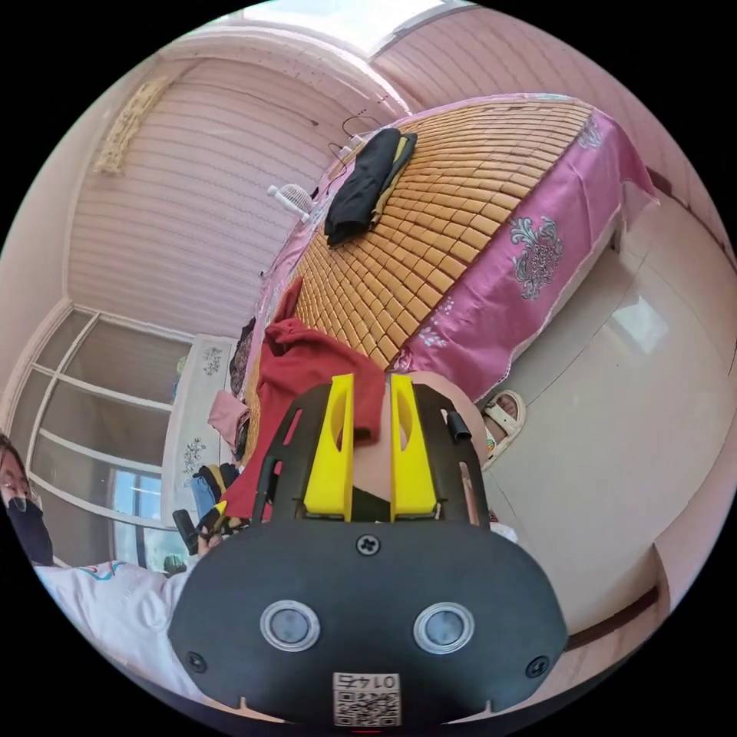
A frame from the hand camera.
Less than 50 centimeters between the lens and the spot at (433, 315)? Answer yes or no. Yes
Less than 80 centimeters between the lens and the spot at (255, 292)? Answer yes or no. No
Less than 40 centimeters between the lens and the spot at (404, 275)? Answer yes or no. Yes
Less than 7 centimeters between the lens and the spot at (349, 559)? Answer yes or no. Yes
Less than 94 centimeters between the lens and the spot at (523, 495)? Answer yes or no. Yes
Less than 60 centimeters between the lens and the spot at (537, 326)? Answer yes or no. Yes
